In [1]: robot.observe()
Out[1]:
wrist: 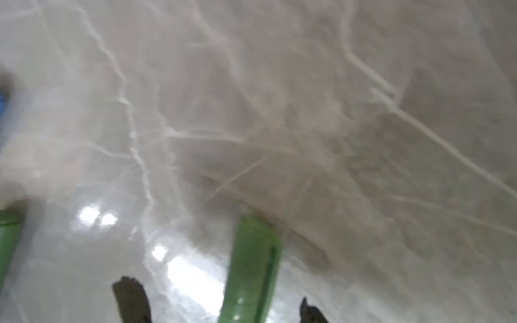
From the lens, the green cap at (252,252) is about 4 inches away.
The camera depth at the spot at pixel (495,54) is 4 inches.
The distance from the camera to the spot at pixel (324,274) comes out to 5 inches.
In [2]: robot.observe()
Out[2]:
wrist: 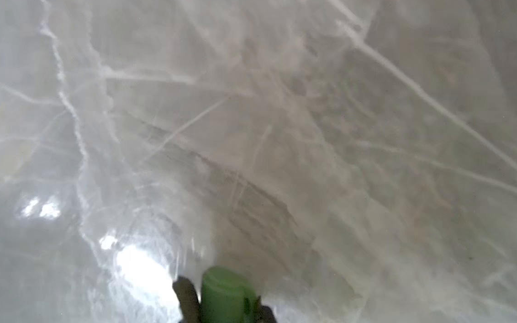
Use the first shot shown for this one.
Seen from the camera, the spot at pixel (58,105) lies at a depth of 4 inches.
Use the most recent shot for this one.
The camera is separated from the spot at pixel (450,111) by 4 inches.
